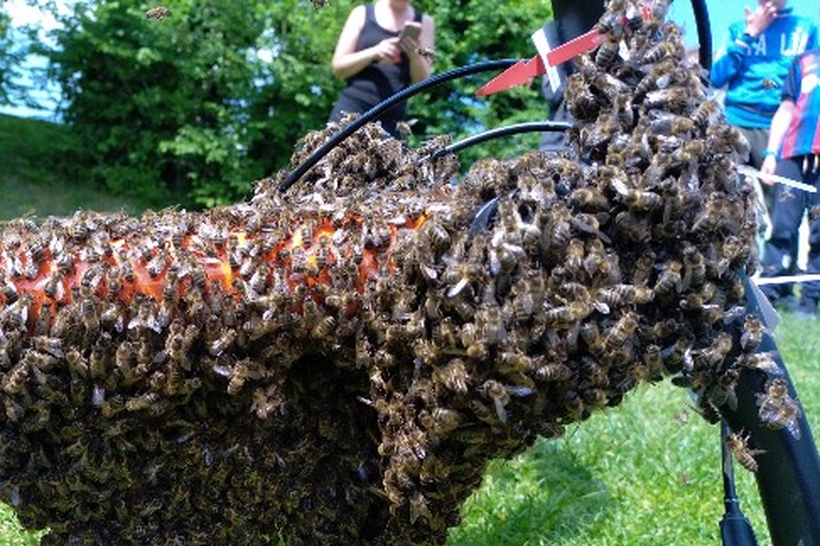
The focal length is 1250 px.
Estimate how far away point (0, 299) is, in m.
0.499
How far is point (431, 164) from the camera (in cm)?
58.2
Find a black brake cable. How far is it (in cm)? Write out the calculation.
Position in the image: (387, 107)
Endpoints: (279, 187), (518, 59)
Apparent size = sqrt((518 - 279)**2 + (187 - 59)**2) = 271 px
Physical size ~ 12.0 cm
Depth = focal length * physical size / apparent size = 1250 * 12.0 / 271 = 55.4 cm
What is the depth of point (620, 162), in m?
0.474
